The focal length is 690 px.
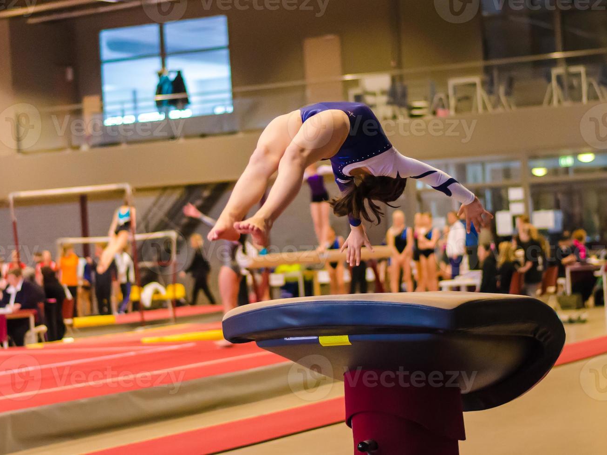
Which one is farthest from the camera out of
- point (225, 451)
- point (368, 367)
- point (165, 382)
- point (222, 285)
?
point (222, 285)

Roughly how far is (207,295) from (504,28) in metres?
8.00

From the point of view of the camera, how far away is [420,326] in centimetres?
171

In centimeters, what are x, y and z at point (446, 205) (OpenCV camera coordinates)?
(258, -39, 1248)

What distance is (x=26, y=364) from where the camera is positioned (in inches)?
195

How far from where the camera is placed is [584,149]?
1193cm

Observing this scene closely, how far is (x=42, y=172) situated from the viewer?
42.5 feet

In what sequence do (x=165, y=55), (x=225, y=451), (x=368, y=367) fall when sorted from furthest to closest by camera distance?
(x=165, y=55)
(x=225, y=451)
(x=368, y=367)

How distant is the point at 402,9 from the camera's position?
552 inches

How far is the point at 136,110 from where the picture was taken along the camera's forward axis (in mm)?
12451

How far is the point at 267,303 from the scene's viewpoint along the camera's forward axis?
1.99 m

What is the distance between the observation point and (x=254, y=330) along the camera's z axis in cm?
202

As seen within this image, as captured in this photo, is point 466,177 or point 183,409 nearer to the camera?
point 183,409

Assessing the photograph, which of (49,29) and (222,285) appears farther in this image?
(49,29)

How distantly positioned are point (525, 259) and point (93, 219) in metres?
9.01

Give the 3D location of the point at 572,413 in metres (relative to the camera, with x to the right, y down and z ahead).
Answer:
(1.34, 0.92, 3.45)

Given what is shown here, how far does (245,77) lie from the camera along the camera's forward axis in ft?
47.9

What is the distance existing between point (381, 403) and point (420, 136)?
10.3 meters

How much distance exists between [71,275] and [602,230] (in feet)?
28.8

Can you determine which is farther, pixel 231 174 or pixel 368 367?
pixel 231 174

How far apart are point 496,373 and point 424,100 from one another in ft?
32.0

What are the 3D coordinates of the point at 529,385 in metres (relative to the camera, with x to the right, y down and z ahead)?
(0.73, 0.51, 2.24)

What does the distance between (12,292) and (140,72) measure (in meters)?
8.26
